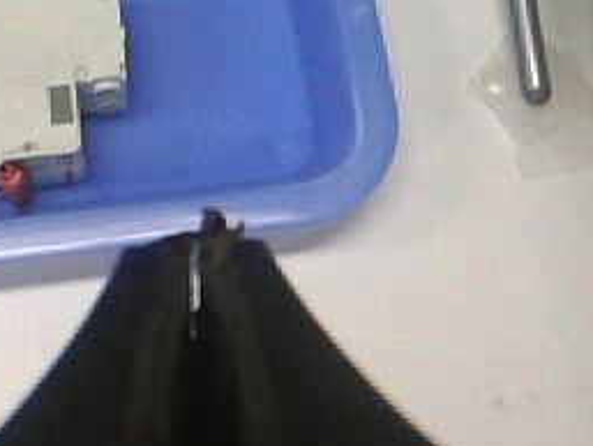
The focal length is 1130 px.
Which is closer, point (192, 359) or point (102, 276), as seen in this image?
point (192, 359)

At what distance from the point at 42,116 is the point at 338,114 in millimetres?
96

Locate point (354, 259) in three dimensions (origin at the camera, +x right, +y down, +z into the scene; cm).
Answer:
(1.9, 1.2, 38.3)

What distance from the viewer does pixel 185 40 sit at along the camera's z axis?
0.391 metres

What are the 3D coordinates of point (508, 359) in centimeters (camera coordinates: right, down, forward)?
(6.7, 4.2, 38.1)

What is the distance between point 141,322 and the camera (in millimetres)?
99

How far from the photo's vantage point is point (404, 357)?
1.238 ft

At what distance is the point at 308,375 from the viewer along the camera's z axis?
89mm

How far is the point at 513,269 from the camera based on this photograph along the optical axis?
389 mm

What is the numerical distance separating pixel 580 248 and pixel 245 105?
0.121 metres

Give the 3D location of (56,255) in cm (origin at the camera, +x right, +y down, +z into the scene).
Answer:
(-7.3, 1.0, 34.4)

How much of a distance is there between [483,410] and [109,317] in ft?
0.952

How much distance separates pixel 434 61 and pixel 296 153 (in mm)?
62

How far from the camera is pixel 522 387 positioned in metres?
0.380

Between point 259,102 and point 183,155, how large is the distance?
3.3 cm

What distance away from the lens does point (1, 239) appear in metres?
0.338

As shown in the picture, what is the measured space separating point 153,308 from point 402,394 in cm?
28.0

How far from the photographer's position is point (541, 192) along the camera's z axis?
0.397 meters

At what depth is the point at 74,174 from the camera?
36.2 centimetres

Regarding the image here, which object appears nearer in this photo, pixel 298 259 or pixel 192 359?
pixel 192 359
